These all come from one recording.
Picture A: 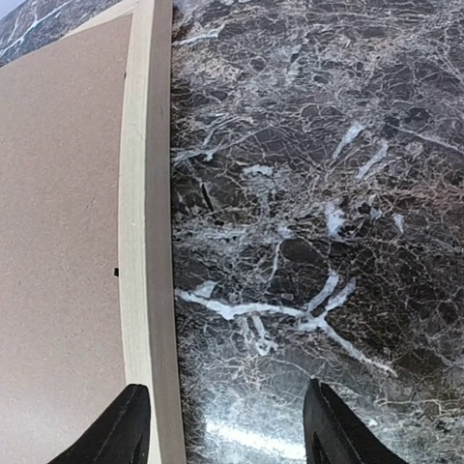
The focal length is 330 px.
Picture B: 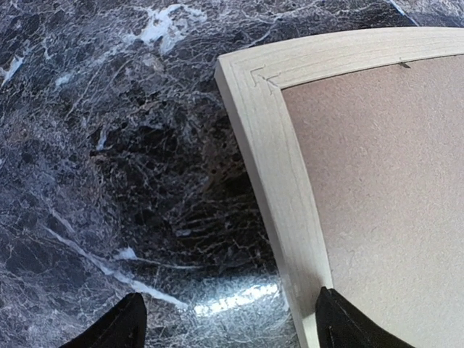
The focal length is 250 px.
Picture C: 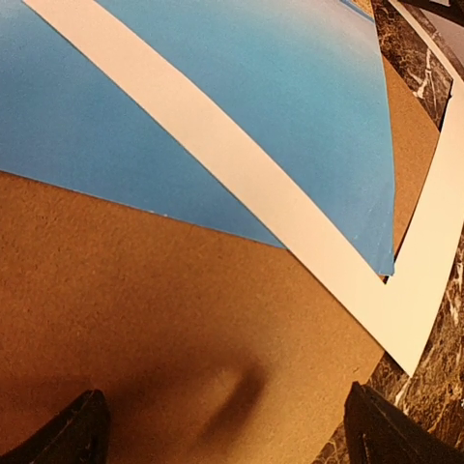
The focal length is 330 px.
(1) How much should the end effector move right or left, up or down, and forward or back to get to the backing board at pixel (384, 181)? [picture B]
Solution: right by 7.1 cm / up by 4.4 cm / forward by 2.8 cm
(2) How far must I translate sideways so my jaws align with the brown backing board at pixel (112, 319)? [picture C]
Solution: left by 3.8 cm
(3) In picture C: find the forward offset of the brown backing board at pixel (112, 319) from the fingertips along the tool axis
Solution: 2.0 cm
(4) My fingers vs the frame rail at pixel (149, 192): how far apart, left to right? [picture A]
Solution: left by 4.1 cm
